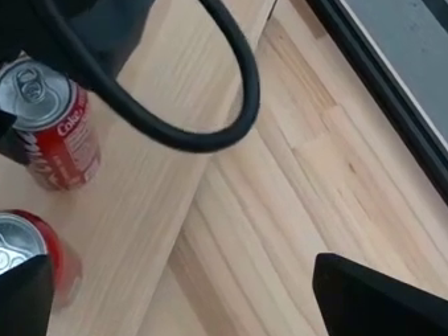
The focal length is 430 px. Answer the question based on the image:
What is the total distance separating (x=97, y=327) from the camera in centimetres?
33.2

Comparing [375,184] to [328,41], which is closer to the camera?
[375,184]

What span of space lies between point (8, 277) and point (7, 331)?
0.045 ft

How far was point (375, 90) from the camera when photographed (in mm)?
491

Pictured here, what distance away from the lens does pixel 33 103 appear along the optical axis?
251 millimetres

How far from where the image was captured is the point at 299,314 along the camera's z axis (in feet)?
1.339

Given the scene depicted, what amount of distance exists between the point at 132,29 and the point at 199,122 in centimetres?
21.9

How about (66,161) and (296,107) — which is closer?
(66,161)

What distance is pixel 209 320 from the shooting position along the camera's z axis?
0.391m

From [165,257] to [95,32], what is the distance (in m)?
0.229

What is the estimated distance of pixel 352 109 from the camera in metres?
0.487

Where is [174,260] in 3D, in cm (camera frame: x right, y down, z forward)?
(-4.7, 8.7, 40.2)

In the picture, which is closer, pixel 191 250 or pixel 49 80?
pixel 49 80

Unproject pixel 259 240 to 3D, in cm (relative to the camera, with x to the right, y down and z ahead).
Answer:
(3.3, 7.0, 42.4)

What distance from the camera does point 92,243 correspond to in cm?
35.1

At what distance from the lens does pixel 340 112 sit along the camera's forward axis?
484 millimetres

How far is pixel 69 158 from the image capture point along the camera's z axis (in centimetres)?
29.3

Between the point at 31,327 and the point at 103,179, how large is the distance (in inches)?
11.67

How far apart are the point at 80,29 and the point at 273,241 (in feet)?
1.000

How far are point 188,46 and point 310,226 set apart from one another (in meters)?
0.211

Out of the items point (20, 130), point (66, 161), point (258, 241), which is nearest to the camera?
point (20, 130)

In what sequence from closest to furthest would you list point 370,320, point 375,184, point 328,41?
point 370,320 → point 375,184 → point 328,41

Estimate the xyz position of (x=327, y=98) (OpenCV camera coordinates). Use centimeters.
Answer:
(10.6, -7.3, 48.6)
